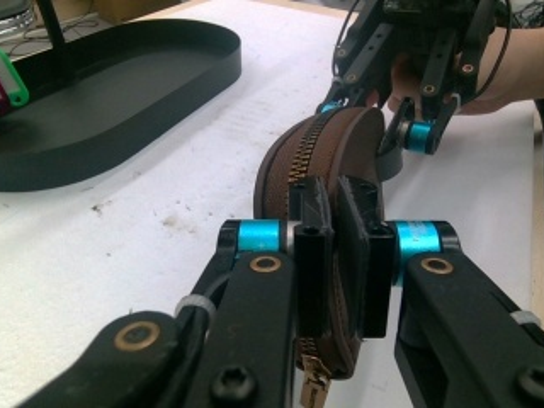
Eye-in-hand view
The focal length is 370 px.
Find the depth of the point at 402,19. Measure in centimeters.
I'd say 20.8 centimeters.
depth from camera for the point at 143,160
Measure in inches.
11.3 inches, roughly.
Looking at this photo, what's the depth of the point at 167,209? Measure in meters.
The camera is 0.248 meters from the point at 167,209.
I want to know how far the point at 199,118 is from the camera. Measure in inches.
About 13.2 inches.
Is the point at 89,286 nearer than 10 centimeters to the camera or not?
no
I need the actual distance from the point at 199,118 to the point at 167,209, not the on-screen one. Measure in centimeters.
They're about 11.9 centimeters apart.
